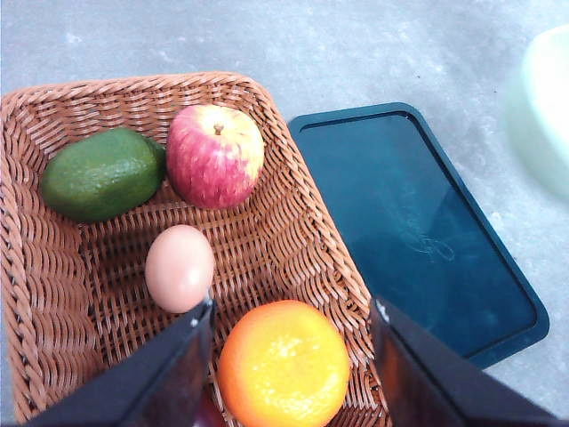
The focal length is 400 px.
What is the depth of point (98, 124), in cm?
30.8
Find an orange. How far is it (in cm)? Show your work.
Location: (283, 373)
Edge pixels: (219, 363), (348, 363)
Size in pixels = 348 - 219 = 129 px
True size ≈ 7.6 cm
Distance = focal length × true size / size in pixels = 400 × 7.6 / 129 = 23.6 cm
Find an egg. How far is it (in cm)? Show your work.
Location: (180, 261)
Edge pixels: (145, 269), (213, 269)
Size in pixels = 213 - 145 = 68 px
True size ≈ 4.3 cm
Distance = focal length × true size / size in pixels = 400 × 4.3 / 68 = 25.3 cm
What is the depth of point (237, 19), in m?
0.47
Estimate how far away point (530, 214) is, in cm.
43.2
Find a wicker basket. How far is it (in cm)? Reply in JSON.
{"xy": [80, 310], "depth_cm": 25.5}
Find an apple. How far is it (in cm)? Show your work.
Location: (216, 147)
Edge pixels: (215, 105), (215, 207)
Size in pixels = 207 - 105 = 102 px
True size ≈ 7.5 cm
Distance = focal length × true size / size in pixels = 400 × 7.5 / 102 = 29.4 cm
